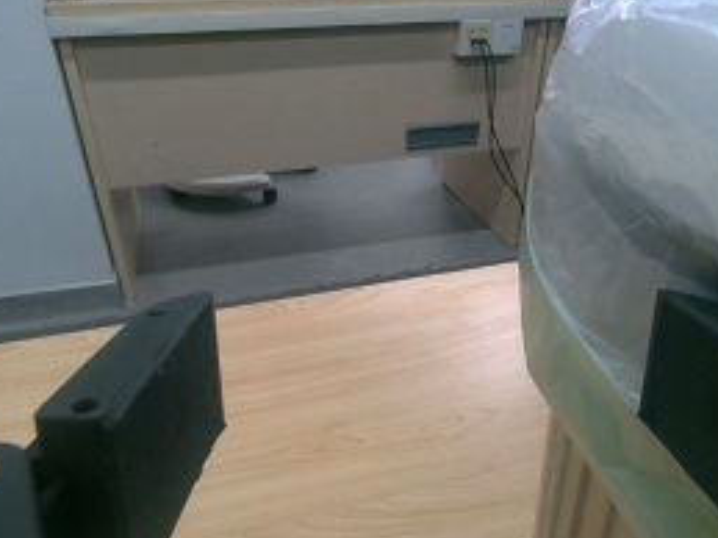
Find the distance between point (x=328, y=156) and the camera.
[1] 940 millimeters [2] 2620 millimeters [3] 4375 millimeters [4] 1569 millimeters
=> [4] 1569 millimeters
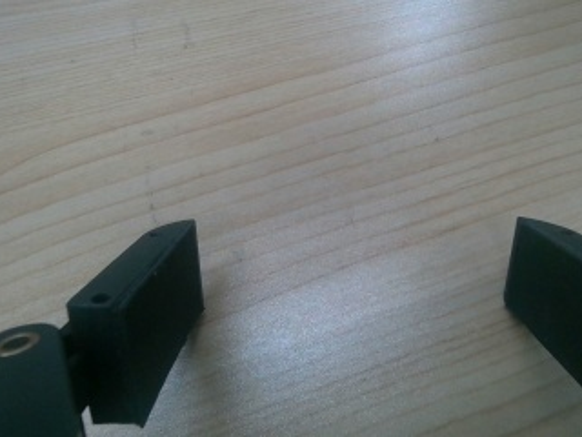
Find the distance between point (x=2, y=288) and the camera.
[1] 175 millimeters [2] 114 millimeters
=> [2] 114 millimeters
